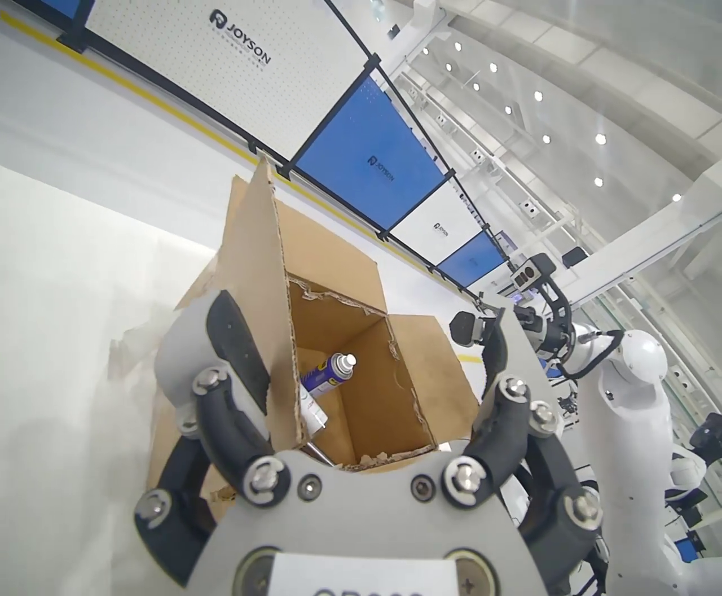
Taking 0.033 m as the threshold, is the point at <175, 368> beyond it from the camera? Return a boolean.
true
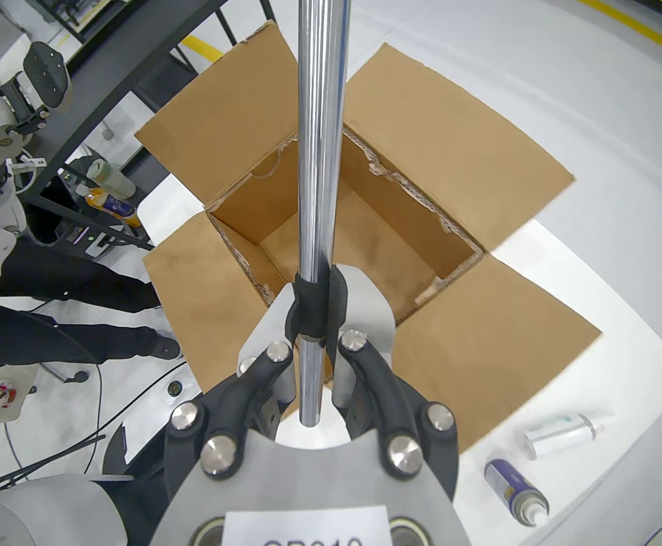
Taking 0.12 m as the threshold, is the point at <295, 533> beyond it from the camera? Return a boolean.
false
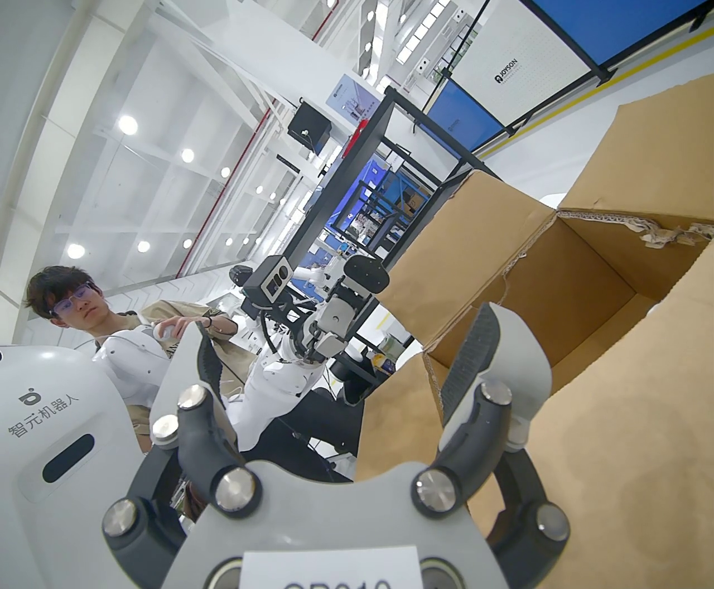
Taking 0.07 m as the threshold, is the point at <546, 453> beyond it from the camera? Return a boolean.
true
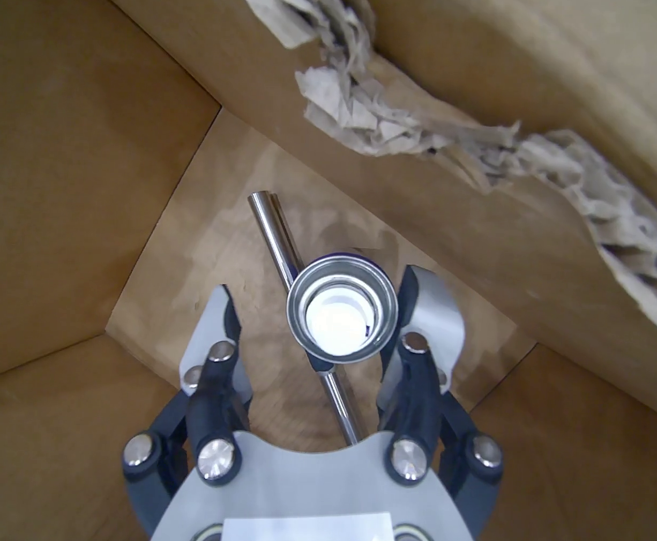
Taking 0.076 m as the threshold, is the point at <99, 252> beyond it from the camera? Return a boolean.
true
